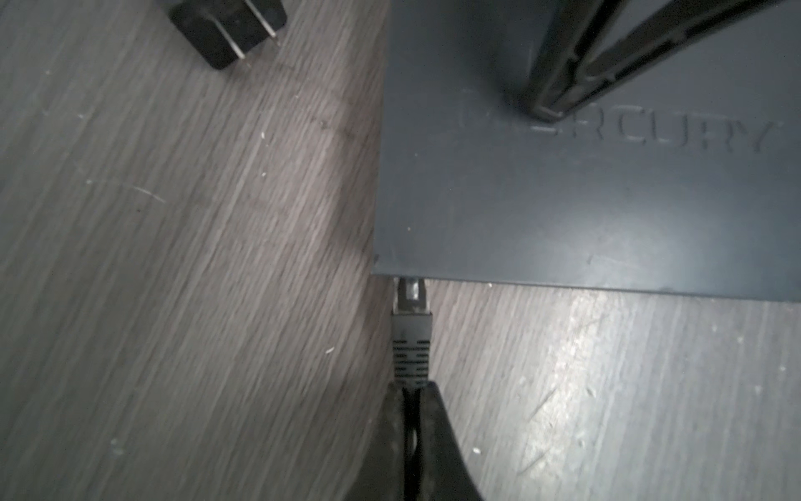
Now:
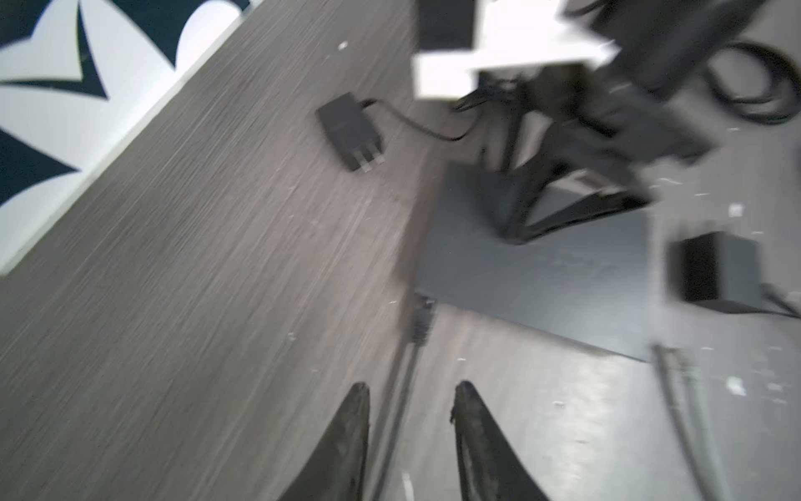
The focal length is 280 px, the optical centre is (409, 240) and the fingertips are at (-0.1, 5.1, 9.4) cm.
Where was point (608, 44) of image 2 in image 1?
out of view
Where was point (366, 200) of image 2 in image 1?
[256, 132]
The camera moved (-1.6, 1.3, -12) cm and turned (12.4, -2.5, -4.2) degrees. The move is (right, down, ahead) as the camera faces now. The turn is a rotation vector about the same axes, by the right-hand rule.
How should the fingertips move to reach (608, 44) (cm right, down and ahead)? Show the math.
Same point in image 1: out of view, so can't triangulate
Estimated depth ≈ 13.1 cm
Right of the camera ≈ 9.3 cm
Down from the camera ≈ -8.6 cm
Offset = (right, down, depth) - fingertips = (9.3, -8.6, 13.1) - (-0.1, 5.1, 9.4) = (9.4, -13.7, 3.7) cm
Would closing now pinch that exact spot? no
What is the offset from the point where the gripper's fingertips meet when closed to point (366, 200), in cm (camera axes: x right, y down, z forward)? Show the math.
Same point in image 1: (256, 132)
Lens distortion: small
Without the rotation = (256, 132) rotated by (-12.4, 2.5, 4.2) degrees = (285, 189)
Shift in x = 285 - 366 = -81 px
Pixels from centre = 285 - 409 = -124 px
Depth = (focal length * move right - pixels from centre * move ahead) / shift = (280 * (-1.6) - (-124) * (-12)) / (-81) = (-448 - 1488) / (-81) = -1936 / (-81) = 23.9 cm
Right of the camera ≈ -3.7 cm
Down from the camera ≈ -3.2 cm
Offset = (right, down, depth) - fingertips = (-3.7, -3.2, 23.9) - (-0.1, 5.1, 9.4) = (-3.6, -8.3, 14.5) cm
Would closing now pinch that exact spot? no
